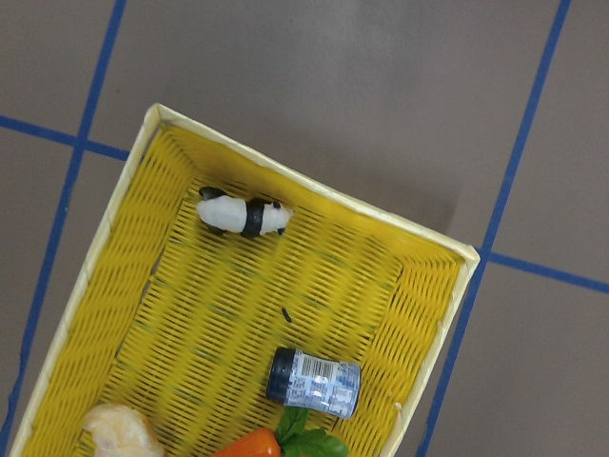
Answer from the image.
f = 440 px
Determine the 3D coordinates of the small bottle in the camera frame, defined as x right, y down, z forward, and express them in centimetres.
(-0.1, 13.2, 37.7)
